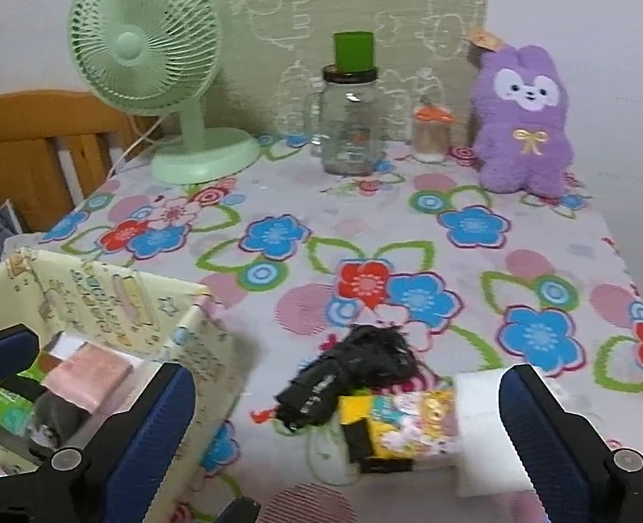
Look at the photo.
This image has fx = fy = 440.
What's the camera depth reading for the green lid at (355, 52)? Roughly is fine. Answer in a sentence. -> It's roughly 488 millimeters from the lens.
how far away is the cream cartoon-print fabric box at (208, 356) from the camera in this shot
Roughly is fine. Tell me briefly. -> Maybe 256 millimeters.
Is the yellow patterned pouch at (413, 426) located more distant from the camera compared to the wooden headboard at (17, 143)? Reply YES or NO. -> NO
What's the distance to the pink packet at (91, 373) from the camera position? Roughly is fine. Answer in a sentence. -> The pink packet at (91, 373) sits about 265 millimeters away.
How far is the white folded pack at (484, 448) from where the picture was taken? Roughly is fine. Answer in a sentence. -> It's roughly 239 millimeters from the lens.
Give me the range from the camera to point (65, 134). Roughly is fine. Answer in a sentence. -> The depth is 775 millimeters.
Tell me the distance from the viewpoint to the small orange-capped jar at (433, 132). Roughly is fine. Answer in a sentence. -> I'd estimate 576 millimeters.
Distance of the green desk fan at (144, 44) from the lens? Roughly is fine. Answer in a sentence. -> It's 432 millimeters away.
